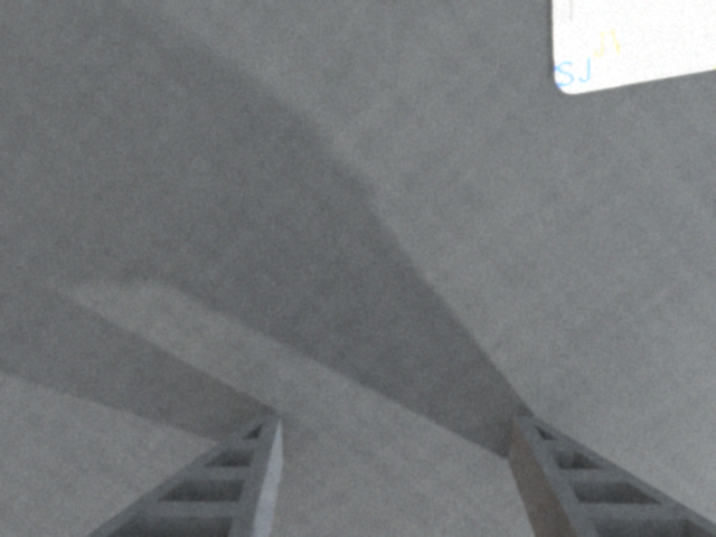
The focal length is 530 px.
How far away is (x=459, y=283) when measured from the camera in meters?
0.109

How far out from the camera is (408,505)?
0.131 meters

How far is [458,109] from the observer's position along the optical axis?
9.7 cm

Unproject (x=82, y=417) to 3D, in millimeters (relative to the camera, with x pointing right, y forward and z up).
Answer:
(-63, 123, -34)

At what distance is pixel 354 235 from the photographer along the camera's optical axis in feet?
0.347

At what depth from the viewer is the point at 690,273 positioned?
0.108 meters

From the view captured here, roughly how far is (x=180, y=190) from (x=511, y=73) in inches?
2.56

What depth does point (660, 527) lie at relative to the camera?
9.1 centimetres

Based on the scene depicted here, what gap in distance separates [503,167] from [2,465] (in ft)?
0.438

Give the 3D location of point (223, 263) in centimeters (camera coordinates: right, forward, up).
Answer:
(-2.7, 10.8, 0.1)

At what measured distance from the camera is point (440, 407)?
0.121m

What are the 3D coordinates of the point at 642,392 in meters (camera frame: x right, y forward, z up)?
(0.063, 0.119, -0.028)

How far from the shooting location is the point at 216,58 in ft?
0.308

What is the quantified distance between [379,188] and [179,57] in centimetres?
4.3

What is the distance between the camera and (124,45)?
0.093 m
